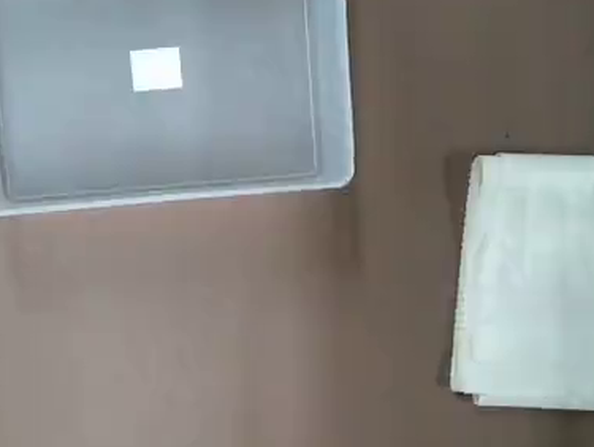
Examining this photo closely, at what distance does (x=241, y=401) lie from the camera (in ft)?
1.926

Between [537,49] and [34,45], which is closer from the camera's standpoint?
[34,45]

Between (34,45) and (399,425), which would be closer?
(34,45)

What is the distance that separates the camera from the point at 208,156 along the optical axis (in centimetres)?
58.1

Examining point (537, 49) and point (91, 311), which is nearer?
point (91, 311)

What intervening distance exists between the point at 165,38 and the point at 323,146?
0.575 ft

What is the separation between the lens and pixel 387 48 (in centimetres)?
59.6

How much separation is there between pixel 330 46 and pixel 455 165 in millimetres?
169

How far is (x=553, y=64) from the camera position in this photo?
61.1cm

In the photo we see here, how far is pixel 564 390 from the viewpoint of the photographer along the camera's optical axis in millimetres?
606

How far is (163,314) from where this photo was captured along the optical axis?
57.9 cm

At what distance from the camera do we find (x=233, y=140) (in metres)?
0.583

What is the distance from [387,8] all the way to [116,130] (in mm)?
273

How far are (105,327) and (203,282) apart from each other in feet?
0.343

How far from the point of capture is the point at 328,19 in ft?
1.738

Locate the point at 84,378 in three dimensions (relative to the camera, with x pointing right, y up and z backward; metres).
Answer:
(-0.207, -0.150, -0.571)

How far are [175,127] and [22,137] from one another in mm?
142

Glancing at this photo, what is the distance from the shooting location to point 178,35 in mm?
575

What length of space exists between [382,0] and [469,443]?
43.2 cm

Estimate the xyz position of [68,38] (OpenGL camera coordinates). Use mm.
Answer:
(-209, 168, -565)

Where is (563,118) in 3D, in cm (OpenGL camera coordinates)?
(24.8, 9.7, -61.3)
